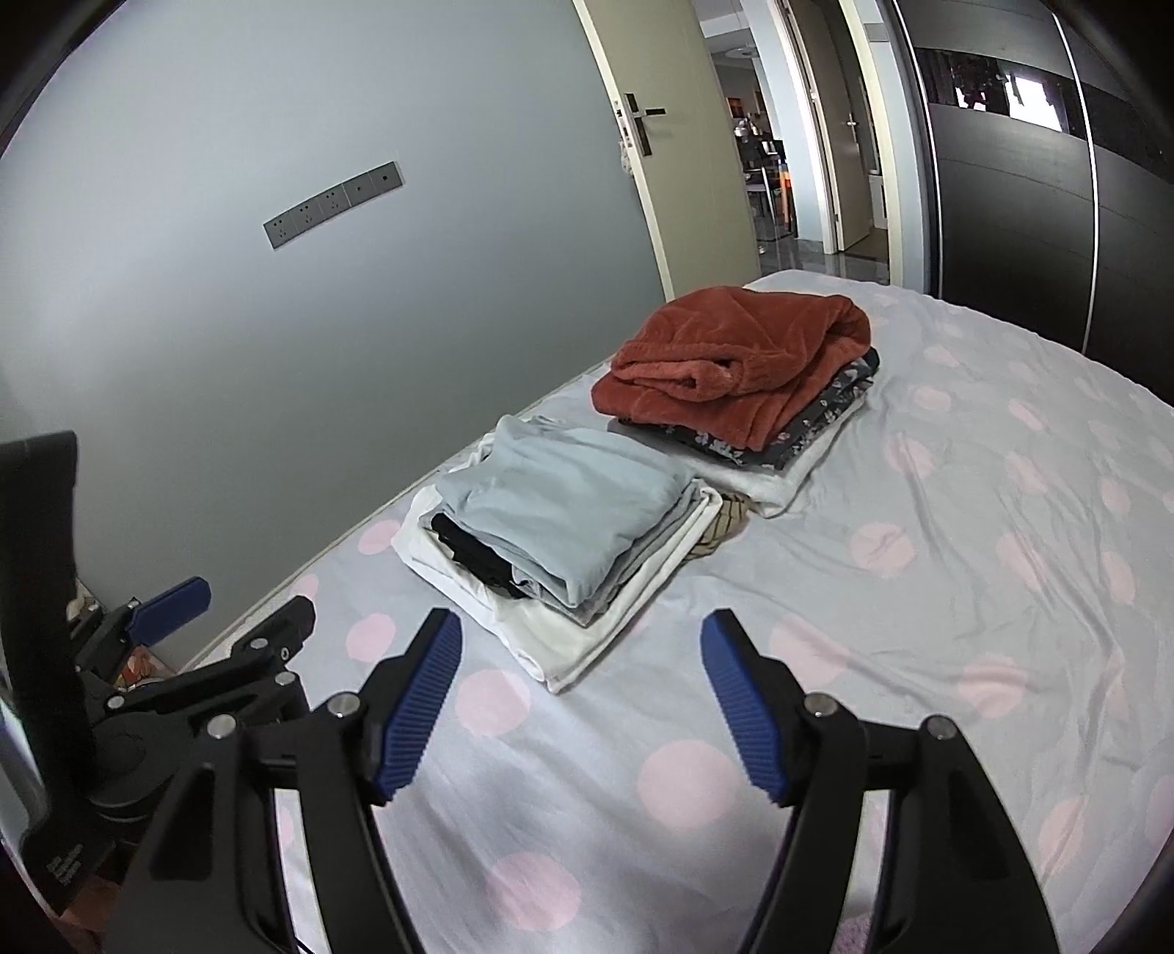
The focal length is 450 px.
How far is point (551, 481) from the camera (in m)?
0.457
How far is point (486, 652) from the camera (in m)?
0.434
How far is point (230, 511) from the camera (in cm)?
121.7
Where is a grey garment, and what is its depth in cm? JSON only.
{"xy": [560, 498], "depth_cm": 43.5}
